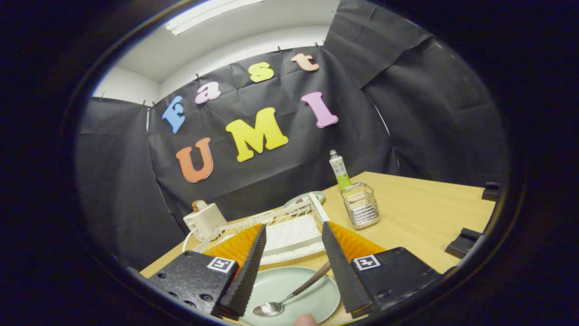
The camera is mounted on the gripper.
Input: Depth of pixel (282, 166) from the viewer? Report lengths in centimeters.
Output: I'd estimate 90.2 centimeters.
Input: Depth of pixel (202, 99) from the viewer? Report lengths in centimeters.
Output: I'd estimate 82.1 centimeters.
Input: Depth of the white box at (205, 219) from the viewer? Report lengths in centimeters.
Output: I'd estimate 51.1 centimeters.
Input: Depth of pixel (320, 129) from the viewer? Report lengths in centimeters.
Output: I'd estimate 91.7 centimeters.
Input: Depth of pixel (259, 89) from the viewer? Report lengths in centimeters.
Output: I'd estimate 88.6 centimeters.
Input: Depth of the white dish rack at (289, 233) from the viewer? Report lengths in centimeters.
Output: I'd estimate 39.9 centimeters.
